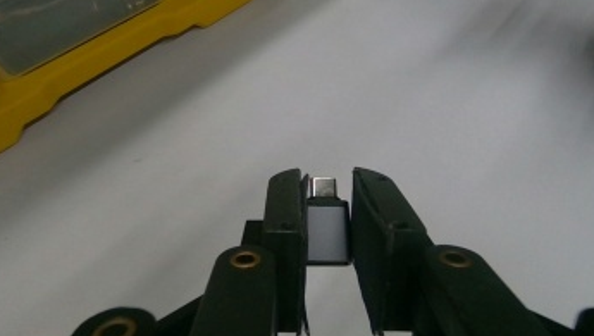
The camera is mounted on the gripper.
how much behind pixel column 0, row 248 is pixel column 510, row 149
Tell me briefly. It's 6.5 centimeters deeper.
how much behind pixel column 291, row 204 is pixel column 197, row 85
Tell me briefly. It's 16.0 centimeters deeper.
Compute the depth of pixel column 95, row 140 in camera coordinates. Tell me briefly. 21.0 centimeters or so.
Range to pixel column 556, row 126? Tell me briefly. Somewhere near 25.1 centimeters.
